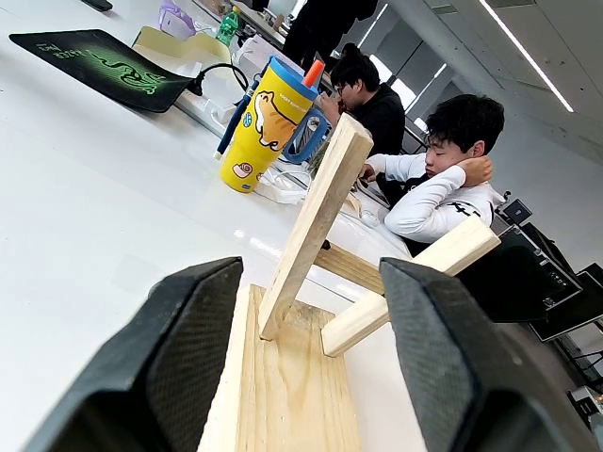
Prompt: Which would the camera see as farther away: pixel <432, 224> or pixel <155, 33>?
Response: pixel <432, 224>

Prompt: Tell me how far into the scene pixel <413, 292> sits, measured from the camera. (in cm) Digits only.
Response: 7.3

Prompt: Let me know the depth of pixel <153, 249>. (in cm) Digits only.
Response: 30.7

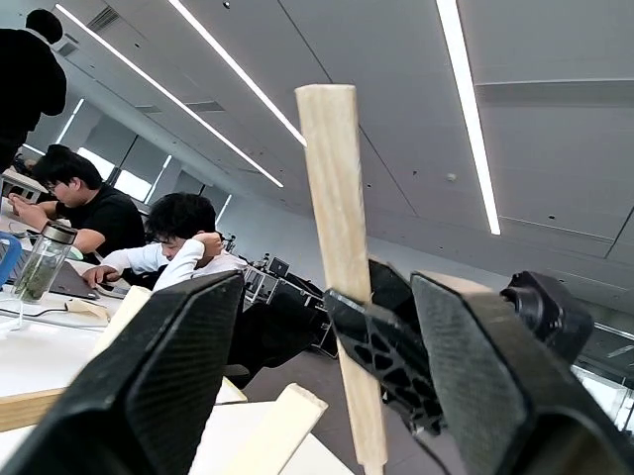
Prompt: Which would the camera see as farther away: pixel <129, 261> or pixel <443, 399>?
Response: pixel <129, 261>

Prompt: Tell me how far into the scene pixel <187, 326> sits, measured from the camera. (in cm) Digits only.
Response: 6.4

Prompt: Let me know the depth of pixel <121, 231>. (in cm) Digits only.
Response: 139.9

